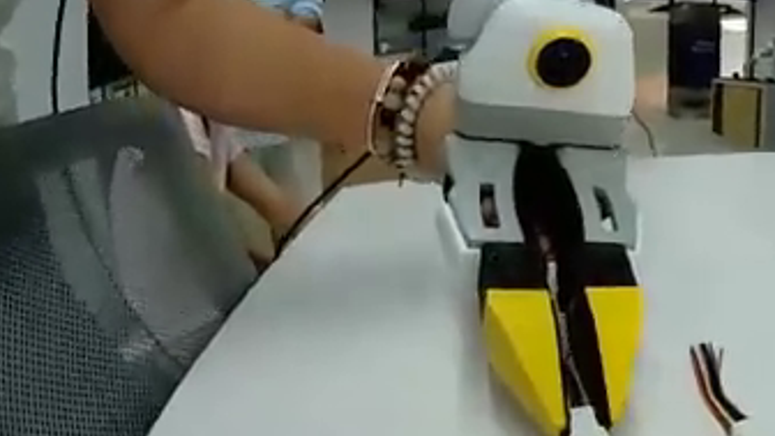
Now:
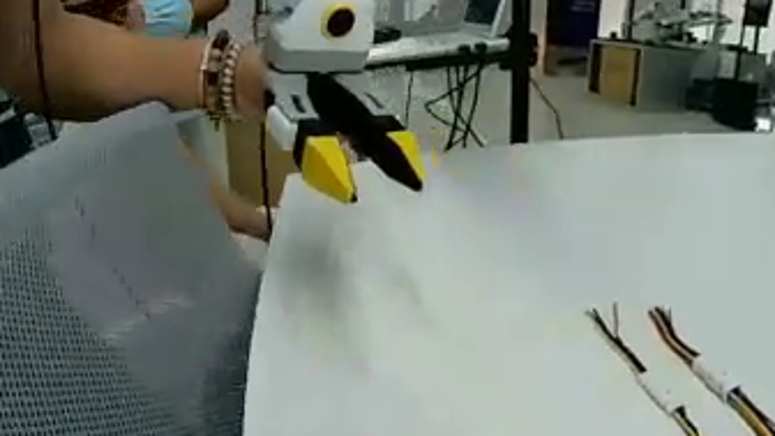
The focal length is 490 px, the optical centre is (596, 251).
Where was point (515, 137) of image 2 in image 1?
hidden
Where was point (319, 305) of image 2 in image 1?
[295, 315]
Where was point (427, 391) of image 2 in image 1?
[350, 428]
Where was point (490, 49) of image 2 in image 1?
hidden
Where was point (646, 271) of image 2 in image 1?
[709, 296]
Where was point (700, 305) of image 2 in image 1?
[773, 345]
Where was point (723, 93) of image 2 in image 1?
out of view
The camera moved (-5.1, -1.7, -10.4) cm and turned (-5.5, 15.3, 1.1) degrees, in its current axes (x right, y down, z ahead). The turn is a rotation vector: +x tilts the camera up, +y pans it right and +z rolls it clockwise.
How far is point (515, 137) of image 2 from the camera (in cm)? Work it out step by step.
Same point in image 1: hidden, so can't triangulate
Estimated depth ≈ 89.8 cm
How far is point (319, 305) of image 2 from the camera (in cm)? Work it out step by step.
Same point in image 1: (295, 315)
Lens distortion: too large to triangulate
Estimated depth ≈ 31.0 cm
